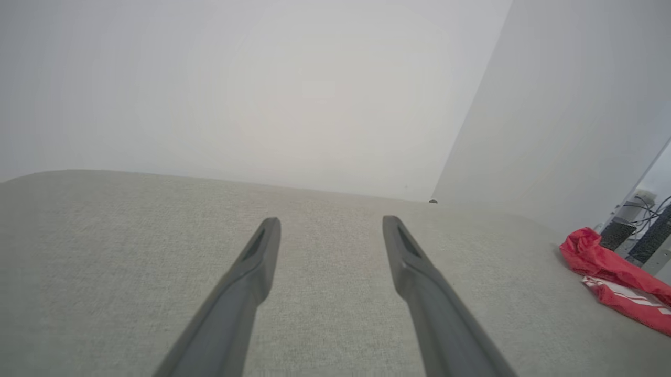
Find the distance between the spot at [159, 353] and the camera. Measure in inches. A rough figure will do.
7 inches
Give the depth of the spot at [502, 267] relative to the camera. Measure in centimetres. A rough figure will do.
37 centimetres
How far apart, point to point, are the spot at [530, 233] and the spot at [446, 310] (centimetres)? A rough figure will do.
59 centimetres
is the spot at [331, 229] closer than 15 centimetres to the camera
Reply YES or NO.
NO
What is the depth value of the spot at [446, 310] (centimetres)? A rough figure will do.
6 centimetres
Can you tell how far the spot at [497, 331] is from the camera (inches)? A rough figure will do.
10 inches
